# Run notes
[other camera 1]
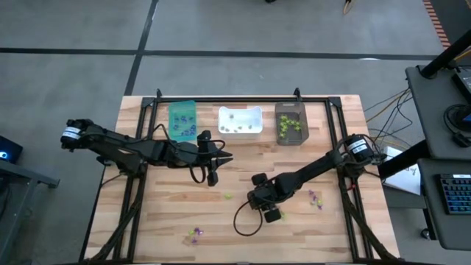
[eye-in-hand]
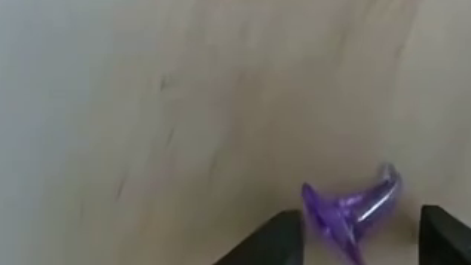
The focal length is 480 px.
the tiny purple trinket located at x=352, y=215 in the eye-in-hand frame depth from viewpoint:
0.102 metres
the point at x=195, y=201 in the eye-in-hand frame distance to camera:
0.107 metres
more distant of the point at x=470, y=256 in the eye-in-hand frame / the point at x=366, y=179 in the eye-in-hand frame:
the point at x=366, y=179 in the eye-in-hand frame
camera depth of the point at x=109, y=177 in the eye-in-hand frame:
0.108 metres
